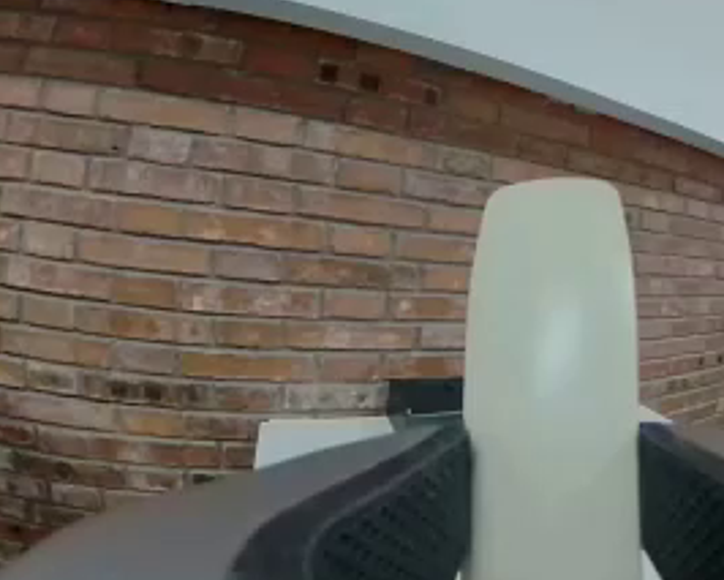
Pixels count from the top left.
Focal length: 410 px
Tell me if the spot at column 439, row 208 is nearer to the camera than 40 centimeters.
No.

Compare the depth of the handset at column 553, row 466 and the spot at column 385, row 53; which is closer to the camera?
The handset at column 553, row 466.

Need to know if the spot at column 526, row 431 is further from the camera than the spot at column 273, row 162.
No.

What distance is the spot at column 526, row 521 from the camera at (cm)?
10.2 centimeters.

Need depth of the spot at column 600, row 42 from the camera. In cm, please.
61.6 centimeters.

How much is the distance from the spot at column 439, row 208 to the handset at column 553, row 466 (cm)?
73.0 centimeters.

What distance separates the spot at column 518, row 537 from the camera (cm)?
10.3 centimeters.

How far off is the spot at column 385, row 53 from the spot at column 600, row 42 (cm)?
43.0 centimeters.

